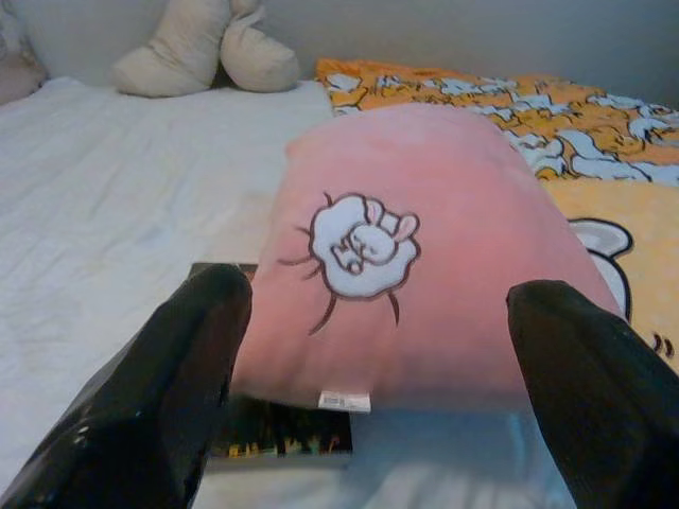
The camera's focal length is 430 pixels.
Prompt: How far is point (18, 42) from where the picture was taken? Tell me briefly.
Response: Point (18, 42) appears at a camera distance of 108.3 cm.

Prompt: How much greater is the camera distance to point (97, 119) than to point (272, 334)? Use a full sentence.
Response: The offset in depth of point (97, 119) relative to point (272, 334) is 62.7 cm.

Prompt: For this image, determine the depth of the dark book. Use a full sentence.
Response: The distance between the camera and the dark book comes out to 28.9 cm.

